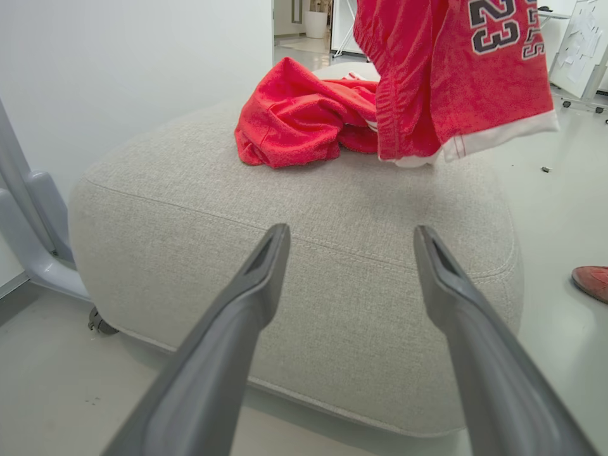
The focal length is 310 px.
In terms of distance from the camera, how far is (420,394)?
0.968ft

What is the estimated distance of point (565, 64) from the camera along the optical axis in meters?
2.221

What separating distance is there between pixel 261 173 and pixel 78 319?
496mm

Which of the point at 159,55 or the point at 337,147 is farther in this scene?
the point at 159,55

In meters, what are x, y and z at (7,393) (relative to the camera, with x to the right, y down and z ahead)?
(-0.442, 0.247, 0.492)

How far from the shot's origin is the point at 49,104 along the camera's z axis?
56.0 cm

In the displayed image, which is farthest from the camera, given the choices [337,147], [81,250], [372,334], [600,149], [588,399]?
[600,149]

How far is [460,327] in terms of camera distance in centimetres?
6.7

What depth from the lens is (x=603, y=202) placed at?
956 millimetres

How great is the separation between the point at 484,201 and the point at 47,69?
70.5 centimetres

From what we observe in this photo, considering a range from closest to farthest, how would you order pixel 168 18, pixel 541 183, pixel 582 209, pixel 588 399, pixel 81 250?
pixel 81 250 → pixel 588 399 → pixel 168 18 → pixel 582 209 → pixel 541 183

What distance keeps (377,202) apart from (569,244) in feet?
2.667

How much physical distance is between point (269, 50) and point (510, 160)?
3.532ft

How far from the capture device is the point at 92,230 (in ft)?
1.227

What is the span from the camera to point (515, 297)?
267 millimetres

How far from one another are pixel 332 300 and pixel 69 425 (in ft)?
1.461

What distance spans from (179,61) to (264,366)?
2.533 ft

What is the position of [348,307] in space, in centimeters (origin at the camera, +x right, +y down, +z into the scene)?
(4.0, 7.1, 27.9)

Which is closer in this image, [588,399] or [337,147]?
[337,147]

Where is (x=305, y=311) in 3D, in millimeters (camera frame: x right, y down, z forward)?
(3, 78, 294)

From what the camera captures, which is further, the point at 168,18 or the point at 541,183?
the point at 541,183

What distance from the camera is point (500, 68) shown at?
0.677 ft

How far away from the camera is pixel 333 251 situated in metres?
0.284
